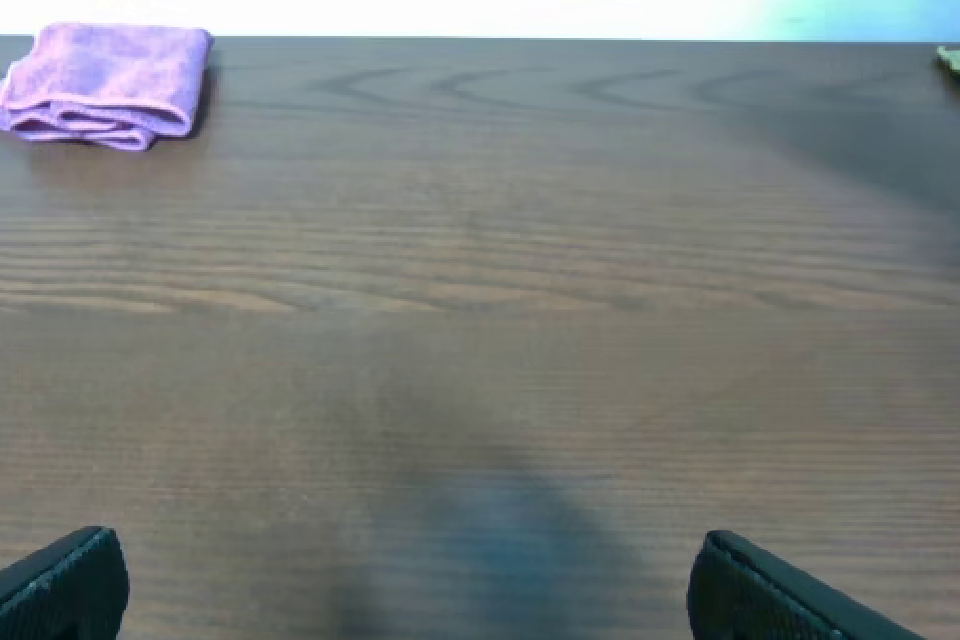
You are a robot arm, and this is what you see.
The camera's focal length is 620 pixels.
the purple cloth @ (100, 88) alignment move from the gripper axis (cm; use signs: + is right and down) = -20, -5
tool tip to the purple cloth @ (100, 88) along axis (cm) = 36
